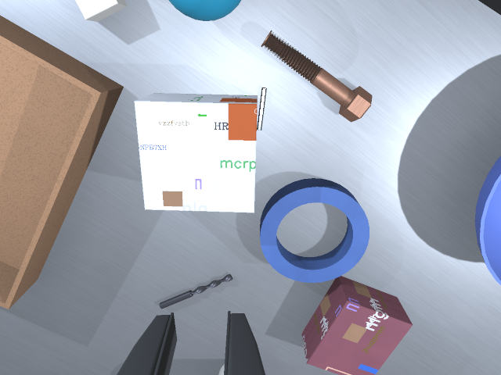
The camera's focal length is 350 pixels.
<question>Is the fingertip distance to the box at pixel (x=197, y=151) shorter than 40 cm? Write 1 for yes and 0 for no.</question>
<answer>1</answer>
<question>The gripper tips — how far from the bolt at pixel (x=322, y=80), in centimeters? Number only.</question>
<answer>23</answer>
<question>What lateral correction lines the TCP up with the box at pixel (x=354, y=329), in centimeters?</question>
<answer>13 right</answer>
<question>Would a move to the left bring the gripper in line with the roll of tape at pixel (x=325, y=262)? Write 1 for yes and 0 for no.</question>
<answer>0</answer>
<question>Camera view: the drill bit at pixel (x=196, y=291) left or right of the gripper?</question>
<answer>left</answer>
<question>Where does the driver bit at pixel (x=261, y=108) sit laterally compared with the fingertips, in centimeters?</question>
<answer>3 right</answer>
